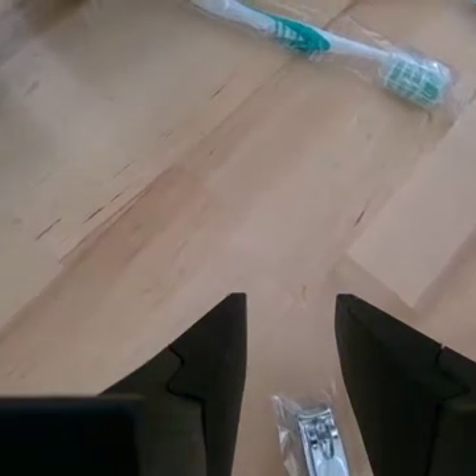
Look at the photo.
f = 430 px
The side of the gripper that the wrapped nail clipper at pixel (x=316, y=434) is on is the right.
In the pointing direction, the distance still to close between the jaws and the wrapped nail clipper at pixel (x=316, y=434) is 1.5 inches.
